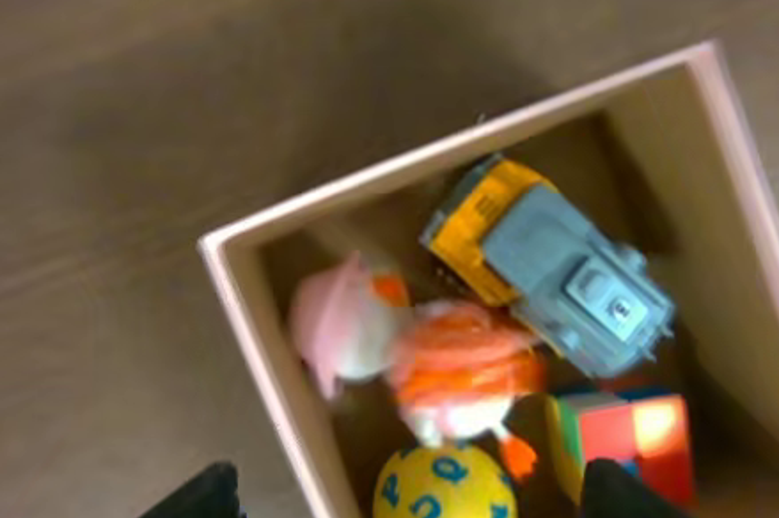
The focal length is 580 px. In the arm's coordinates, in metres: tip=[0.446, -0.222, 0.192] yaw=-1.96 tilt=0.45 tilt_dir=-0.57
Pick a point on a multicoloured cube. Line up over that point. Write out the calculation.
Multicoloured cube: at (621, 426)
Going straight down, the gripper lands at: (384, 361)
Offset right in the picture ~ 0.104 m
Offset up in the picture ~ -0.029 m
Picture right, in the arm's axes = (cos(yaw), sin(yaw)) = (cos(-1.96), sin(-1.96)) = (-0.379, -0.925)
Picture up, in the arm's axes = (-sin(yaw), cos(yaw)) = (0.925, -0.379)
Move = offset right * picture right + offset up * picture up = 0.104 * (-0.379, -0.925) + (-0.029) * (0.925, -0.379) = (-0.066, -0.085) m
New position = tip + move = (0.446, -0.222) + (-0.066, -0.085) = (0.380, -0.307) m
Length of the move = sqrt((-0.066)**2 + (-0.085)**2) = 0.108 m
Lined up to begin with (within 0.02 m)? 0.108 >= 0.02, so no
